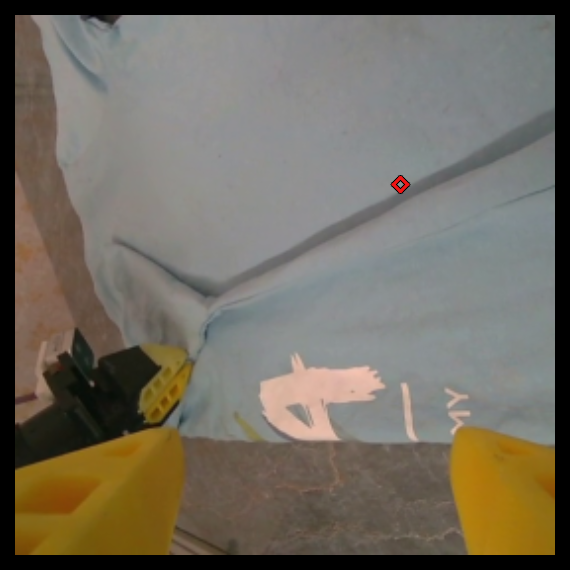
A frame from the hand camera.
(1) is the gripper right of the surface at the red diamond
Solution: No
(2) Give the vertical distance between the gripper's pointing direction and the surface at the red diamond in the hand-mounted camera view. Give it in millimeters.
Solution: That's 21 millimetres up, gripper frame.
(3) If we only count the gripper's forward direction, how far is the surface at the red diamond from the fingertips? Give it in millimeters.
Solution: About 144 millimetres, forward only.
